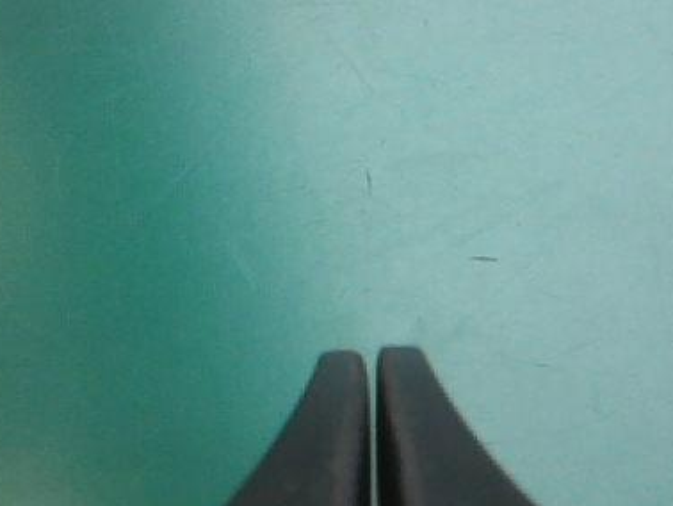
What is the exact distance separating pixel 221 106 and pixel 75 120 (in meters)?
0.06

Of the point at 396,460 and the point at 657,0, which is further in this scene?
the point at 657,0

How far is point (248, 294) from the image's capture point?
0.31 meters

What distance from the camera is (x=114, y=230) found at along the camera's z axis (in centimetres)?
31.9

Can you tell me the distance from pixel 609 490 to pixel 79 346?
180 millimetres

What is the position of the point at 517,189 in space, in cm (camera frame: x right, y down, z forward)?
(6.5, -2.3, 31.4)

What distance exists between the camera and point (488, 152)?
319mm

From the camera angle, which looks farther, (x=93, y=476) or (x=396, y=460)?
(x=93, y=476)

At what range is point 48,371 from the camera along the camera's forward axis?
1.000 ft

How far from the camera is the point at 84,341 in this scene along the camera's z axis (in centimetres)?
30.7

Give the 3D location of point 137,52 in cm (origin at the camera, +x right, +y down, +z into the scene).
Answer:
(-7.7, -7.8, 34.0)

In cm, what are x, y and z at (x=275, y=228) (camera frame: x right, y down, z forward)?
(-2.2, -0.9, 31.5)

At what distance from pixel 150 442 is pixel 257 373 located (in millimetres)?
40

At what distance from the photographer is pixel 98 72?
1.111 feet

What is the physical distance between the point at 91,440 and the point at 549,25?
223 mm

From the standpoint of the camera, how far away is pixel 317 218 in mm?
316

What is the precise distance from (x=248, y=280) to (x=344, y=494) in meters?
0.23

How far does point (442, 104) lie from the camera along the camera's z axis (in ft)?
1.07

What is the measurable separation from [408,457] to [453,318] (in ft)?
0.70

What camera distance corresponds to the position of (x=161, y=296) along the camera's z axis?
0.31 m
